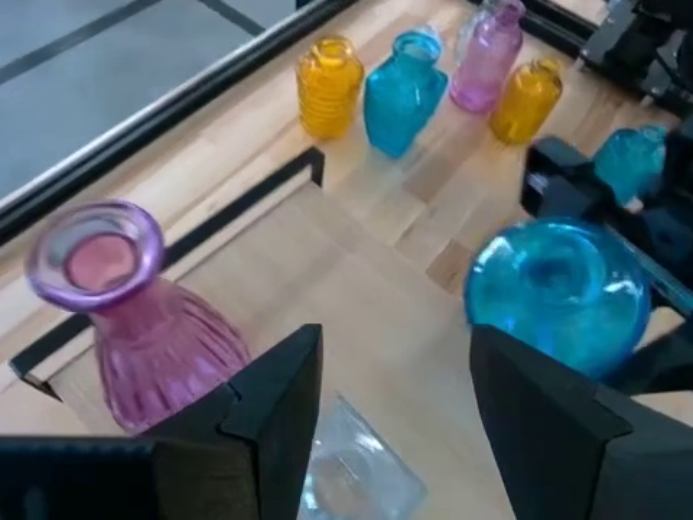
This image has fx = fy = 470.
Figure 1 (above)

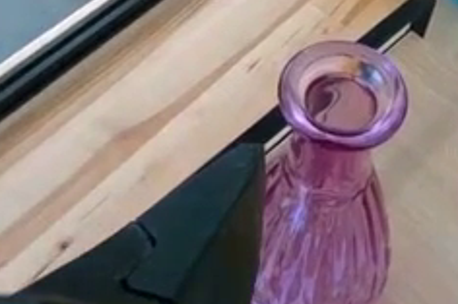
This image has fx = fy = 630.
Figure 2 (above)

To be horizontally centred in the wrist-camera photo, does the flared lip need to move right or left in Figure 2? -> left
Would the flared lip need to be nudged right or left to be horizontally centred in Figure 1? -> right
